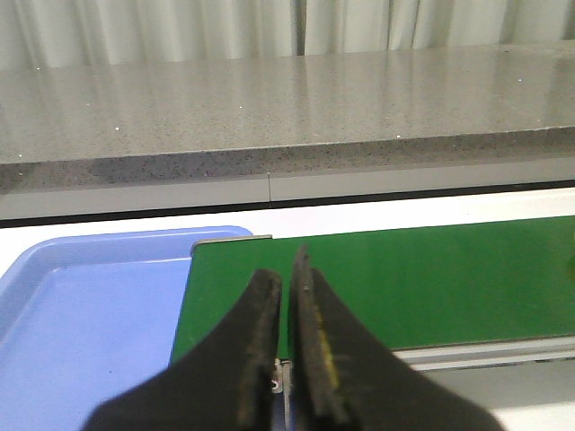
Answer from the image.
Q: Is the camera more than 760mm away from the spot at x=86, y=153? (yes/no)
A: No
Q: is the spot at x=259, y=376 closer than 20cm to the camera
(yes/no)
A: Yes
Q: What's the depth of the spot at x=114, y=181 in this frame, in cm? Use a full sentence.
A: The distance from the camera to the spot at x=114, y=181 is 59.4cm.
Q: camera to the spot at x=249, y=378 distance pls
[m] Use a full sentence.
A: From the viewpoint of this photo, the spot at x=249, y=378 is 0.065m away.
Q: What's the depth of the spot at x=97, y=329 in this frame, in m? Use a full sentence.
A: From the lens, the spot at x=97, y=329 is about 0.427m away.
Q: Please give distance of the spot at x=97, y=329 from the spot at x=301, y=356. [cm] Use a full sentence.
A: The estimated distance from the spot at x=301, y=356 to the spot at x=97, y=329 is 40.5cm.
